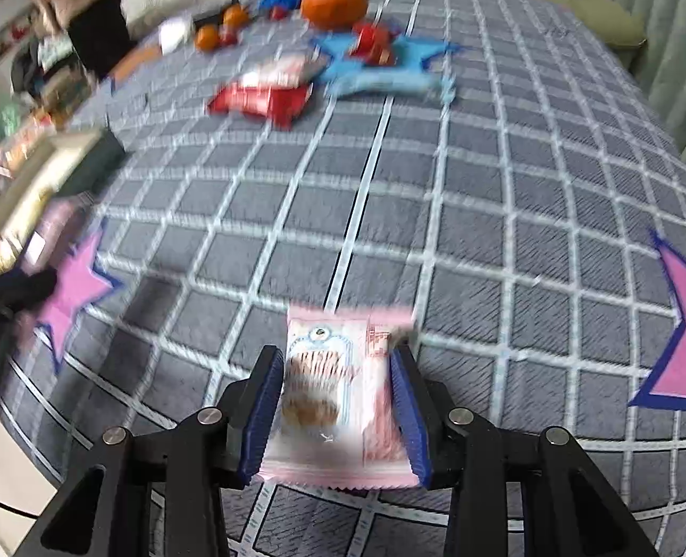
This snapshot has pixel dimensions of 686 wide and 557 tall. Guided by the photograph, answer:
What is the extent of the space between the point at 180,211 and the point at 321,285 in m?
0.115

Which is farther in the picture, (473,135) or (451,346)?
(473,135)

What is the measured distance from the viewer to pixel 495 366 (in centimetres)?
13.1

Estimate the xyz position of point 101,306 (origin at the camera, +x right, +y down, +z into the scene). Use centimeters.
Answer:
(-15.9, 2.0, 17.3)

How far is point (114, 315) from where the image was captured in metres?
0.168

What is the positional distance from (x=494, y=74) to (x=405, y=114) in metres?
0.109

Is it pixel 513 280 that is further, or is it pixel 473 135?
pixel 473 135

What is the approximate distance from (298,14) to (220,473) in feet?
1.591

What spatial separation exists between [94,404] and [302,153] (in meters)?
0.206

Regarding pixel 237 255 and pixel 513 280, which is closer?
pixel 513 280

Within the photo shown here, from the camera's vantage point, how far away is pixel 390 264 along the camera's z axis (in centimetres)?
15.9

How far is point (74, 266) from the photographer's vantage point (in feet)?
0.636

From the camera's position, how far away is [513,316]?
139 millimetres

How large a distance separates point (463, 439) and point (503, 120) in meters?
0.214

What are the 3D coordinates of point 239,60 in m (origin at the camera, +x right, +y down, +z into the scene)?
(-0.113, -0.238, 0.288)

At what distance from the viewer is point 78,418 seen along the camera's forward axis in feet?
0.453

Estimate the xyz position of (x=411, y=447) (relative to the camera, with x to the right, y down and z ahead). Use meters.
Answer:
(0.018, 0.045, 0.077)

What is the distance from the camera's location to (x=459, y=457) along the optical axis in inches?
2.61

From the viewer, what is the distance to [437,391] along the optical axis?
9.0 centimetres

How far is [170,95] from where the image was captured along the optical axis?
279 millimetres

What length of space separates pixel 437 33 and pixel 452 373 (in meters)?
0.332

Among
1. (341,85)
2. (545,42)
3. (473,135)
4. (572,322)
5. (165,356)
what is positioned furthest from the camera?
(545,42)

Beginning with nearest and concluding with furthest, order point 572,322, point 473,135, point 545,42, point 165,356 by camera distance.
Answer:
point 572,322, point 165,356, point 473,135, point 545,42
